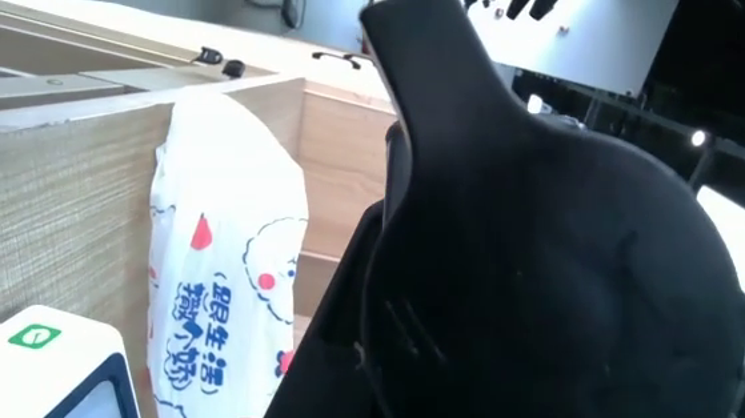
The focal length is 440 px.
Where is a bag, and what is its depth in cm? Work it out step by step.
Position in the image: (228, 304)
Endpoints: (150, 276), (295, 279)
Span in the image = √((295 - 150)² + (279 - 276)²) = 145 px
Physical span ≈ 11.4 cm
Distance from the camera = focal length · physical span / span in the image = 440 · 11.4 / 145 = 34.6 cm
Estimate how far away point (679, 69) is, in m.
3.610
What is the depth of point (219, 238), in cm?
34.7
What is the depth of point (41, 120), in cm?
23.4
